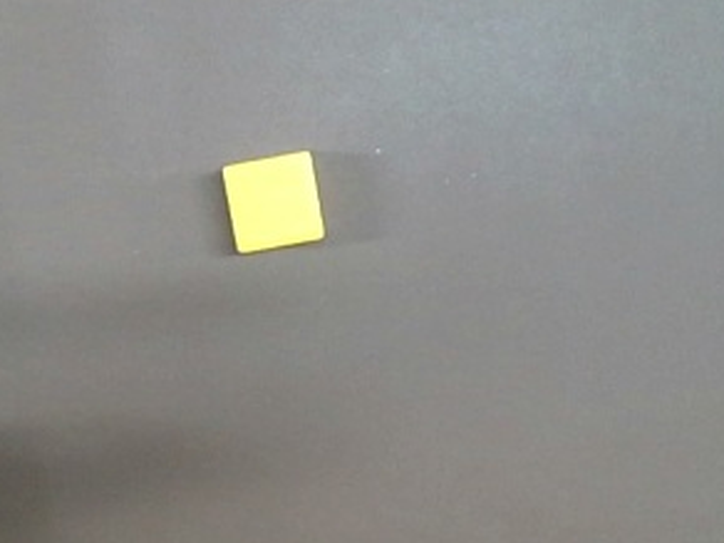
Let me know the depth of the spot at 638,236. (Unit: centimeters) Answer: 59.6 cm
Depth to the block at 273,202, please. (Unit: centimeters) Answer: 54.1 cm
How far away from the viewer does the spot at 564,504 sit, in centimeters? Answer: 61.3 cm
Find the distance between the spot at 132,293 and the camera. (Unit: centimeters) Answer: 58.6 cm
